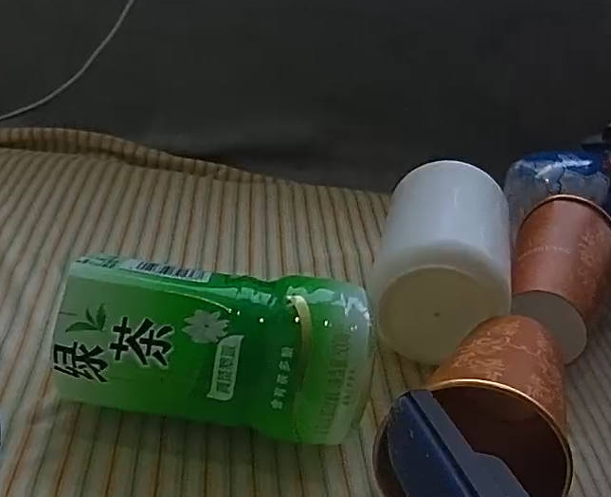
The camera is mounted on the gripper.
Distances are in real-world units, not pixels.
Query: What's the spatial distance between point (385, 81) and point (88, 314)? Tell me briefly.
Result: Point (385, 81) and point (88, 314) are 329 millimeters apart.
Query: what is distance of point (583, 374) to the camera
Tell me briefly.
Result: From the lens, point (583, 374) is about 302 millimeters away.
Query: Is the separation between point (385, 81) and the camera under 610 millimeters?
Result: Yes
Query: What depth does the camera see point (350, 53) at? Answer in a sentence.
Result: From the viewpoint of this photo, point (350, 53) is 437 millimeters away.
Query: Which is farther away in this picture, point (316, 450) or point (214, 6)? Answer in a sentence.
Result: As for point (316, 450) and point (214, 6), the farther away is point (214, 6).
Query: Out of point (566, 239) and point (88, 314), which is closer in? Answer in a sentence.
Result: Comparing how far point (566, 239) and point (88, 314) are from the camera, the nearer is point (88, 314).
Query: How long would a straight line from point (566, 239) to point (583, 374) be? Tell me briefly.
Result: The 3D distance between point (566, 239) and point (583, 374) comes to 76 millimeters.
